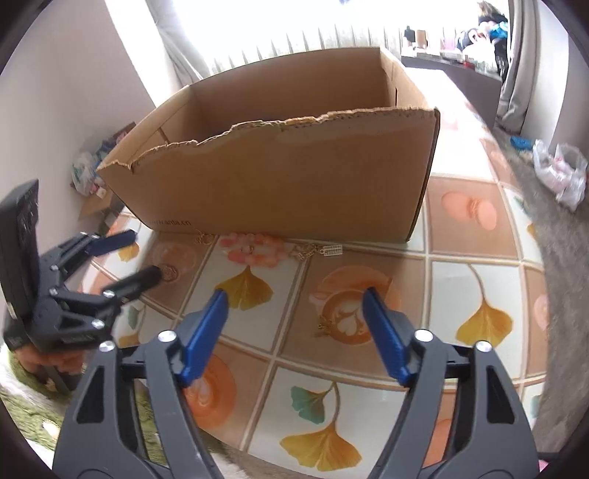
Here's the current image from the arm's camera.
proximity winner the cardboard box at (x=280, y=177) vs point (x=251, y=46):
The cardboard box at (x=280, y=177)
the slick counter at (x=475, y=280) distance to camera:
13.1 cm
camera range to the small gold earring at (x=325, y=326):
14.7 cm
larger camera distance point (x=332, y=387) or point (x=320, y=314):
Point (x=320, y=314)
d(the slick counter at (x=475, y=280), the cardboard box at (x=280, y=177)):
16.4 cm
point (x=139, y=287) camera range:
13.7 cm
which nearer point (x=381, y=238) vs point (x=320, y=187):
Point (x=320, y=187)
camera-to-point (x=302, y=161) distance:
12.1 cm
